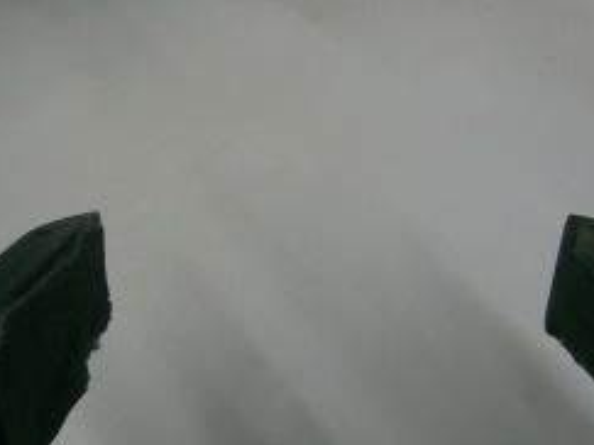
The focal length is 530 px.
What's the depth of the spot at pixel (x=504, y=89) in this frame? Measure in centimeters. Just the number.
24.9

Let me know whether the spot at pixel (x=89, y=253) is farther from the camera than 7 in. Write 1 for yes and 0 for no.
0

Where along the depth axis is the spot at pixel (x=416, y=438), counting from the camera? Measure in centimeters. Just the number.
15.4

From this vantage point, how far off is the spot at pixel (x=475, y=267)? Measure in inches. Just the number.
7.5

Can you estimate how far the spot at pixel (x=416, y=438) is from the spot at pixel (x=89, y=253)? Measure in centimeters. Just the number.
11.3

